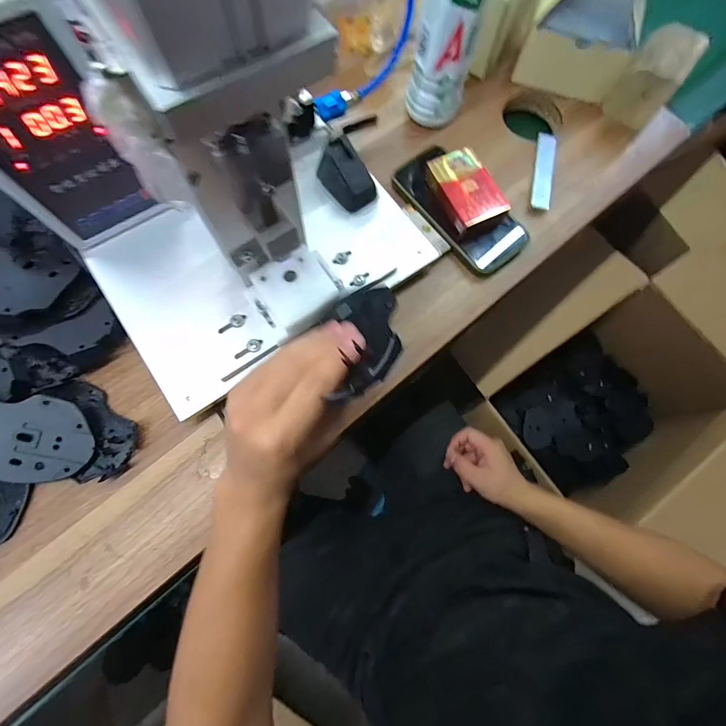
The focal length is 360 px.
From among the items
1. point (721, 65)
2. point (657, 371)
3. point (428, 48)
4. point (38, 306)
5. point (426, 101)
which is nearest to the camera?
point (38, 306)

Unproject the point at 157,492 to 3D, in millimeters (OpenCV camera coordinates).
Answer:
(-191, 121, 331)

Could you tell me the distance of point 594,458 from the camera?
3.240 feet

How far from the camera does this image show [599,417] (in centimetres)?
96.2

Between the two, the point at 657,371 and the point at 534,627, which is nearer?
the point at 534,627

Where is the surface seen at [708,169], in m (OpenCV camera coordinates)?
(0.841, -0.470, 0.865)

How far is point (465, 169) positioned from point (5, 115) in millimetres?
390

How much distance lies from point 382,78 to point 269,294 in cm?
31.3

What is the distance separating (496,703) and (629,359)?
1052 mm

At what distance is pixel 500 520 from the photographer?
0.48 m

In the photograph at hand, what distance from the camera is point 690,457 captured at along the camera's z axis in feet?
3.37

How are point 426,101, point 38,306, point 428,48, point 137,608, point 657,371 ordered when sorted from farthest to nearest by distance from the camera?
point 657,371
point 426,101
point 428,48
point 38,306
point 137,608

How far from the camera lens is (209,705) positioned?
0.812 ft

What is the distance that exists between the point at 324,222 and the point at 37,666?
1.500ft

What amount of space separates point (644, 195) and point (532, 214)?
2.361 ft

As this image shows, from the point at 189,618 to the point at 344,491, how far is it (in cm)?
71.8

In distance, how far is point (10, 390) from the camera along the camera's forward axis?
0.32 meters

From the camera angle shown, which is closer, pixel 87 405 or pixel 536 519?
pixel 87 405

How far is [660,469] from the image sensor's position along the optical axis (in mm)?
1115

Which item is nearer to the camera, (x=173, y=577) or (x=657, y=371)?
(x=173, y=577)

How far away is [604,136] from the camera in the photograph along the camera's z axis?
460mm

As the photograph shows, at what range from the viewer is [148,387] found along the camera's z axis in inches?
13.92

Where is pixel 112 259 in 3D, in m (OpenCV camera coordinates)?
(-0.259, -0.107, 0.367)
